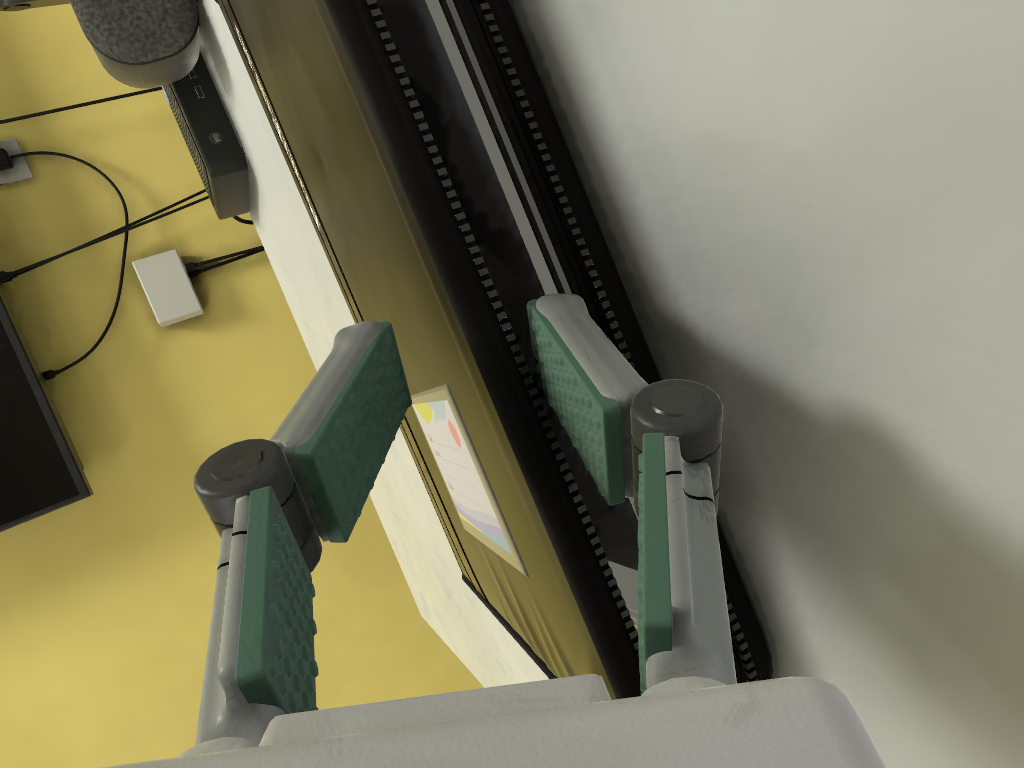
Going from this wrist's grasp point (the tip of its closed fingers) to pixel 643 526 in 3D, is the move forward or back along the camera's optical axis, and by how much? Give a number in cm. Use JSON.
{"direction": "back", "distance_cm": 6.4}

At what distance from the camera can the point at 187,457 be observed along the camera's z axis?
1.407 meters

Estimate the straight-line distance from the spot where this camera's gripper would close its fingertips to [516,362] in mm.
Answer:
12

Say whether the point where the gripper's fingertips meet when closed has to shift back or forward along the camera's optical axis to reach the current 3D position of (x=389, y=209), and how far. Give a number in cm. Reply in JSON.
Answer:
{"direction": "forward", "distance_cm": 2.5}

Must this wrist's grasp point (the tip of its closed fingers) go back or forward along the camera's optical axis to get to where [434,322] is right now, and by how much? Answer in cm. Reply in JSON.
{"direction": "forward", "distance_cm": 2.9}

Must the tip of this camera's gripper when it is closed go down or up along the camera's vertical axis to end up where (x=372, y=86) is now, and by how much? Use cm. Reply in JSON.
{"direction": "up", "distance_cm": 6.6}

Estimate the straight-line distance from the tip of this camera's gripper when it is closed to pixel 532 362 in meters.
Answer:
0.065

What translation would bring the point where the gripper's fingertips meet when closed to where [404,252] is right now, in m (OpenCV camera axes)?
(-0.020, -0.034, 0.028)

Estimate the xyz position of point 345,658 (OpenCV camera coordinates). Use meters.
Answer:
(-0.375, 0.619, 1.483)

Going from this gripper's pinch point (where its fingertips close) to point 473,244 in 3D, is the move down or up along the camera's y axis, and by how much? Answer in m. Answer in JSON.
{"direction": "up", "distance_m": 0.031}

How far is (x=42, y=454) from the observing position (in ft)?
3.990

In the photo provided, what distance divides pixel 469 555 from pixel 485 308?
0.659 feet

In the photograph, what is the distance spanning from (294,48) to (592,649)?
8.14 inches

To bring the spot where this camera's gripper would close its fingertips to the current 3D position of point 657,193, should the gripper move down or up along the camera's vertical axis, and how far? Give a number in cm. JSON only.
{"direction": "up", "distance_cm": 4.0}

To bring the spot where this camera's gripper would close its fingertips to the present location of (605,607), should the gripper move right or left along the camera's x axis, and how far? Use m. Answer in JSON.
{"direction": "right", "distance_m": 0.034}

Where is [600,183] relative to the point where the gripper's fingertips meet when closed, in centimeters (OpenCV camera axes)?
(3.3, -4.7, 0.7)

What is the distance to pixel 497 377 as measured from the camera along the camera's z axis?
156mm

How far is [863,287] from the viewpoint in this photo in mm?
111

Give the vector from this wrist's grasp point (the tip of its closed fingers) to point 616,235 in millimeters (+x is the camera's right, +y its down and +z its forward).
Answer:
(37, -35, 9)

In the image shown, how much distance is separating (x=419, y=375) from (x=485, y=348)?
0.314 feet
